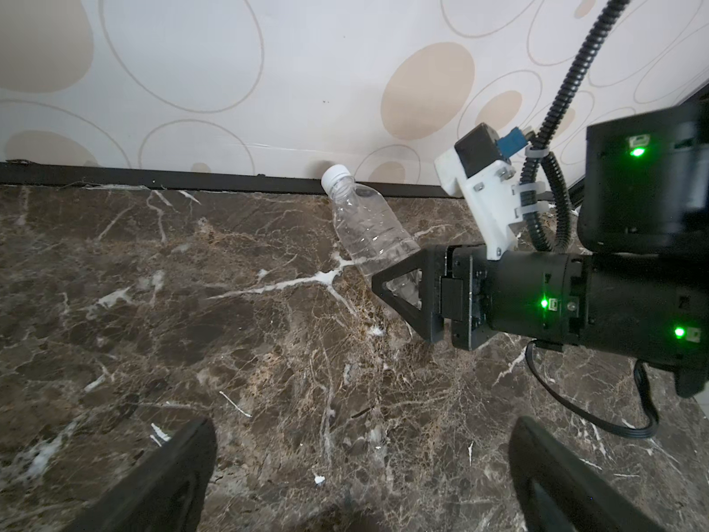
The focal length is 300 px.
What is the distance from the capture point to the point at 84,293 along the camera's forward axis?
212 millimetres

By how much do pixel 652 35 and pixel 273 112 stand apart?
0.421 meters

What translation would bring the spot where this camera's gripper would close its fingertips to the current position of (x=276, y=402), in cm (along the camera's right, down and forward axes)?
(-6.0, 4.4, 12.9)

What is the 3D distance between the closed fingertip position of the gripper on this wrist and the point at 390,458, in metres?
0.168

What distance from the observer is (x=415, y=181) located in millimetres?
427

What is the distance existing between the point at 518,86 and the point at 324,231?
0.893 feet

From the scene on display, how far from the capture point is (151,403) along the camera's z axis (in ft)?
0.649

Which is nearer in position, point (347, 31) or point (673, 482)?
point (347, 31)

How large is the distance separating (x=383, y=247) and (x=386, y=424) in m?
0.163

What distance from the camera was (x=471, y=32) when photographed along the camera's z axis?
0.272 meters

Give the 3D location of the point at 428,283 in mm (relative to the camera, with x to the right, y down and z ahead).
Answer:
(52, 11, 208)

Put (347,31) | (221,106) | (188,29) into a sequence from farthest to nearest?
(221,106), (347,31), (188,29)

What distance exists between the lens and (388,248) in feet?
1.073

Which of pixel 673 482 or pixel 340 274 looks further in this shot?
pixel 673 482

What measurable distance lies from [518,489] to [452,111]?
1.156 feet

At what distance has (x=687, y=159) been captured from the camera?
4.90 inches

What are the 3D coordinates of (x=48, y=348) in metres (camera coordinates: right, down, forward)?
(-0.194, 0.049, 0.193)

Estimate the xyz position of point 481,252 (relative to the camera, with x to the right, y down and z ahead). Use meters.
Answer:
(0.086, -0.009, 0.199)

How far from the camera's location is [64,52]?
0.208 meters

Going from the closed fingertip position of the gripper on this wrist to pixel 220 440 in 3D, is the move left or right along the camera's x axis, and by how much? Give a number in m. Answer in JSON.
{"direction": "left", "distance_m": 0.091}

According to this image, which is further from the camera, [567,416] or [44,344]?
[567,416]

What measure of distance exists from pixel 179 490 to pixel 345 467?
0.557 ft

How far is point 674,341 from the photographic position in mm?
141

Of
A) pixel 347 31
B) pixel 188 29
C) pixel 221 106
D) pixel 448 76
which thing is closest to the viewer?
pixel 188 29

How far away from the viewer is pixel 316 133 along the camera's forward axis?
1.049ft

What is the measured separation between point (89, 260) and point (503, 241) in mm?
302

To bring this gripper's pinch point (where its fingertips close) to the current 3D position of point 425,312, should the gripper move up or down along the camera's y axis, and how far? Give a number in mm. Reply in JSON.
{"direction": "up", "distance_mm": 19}
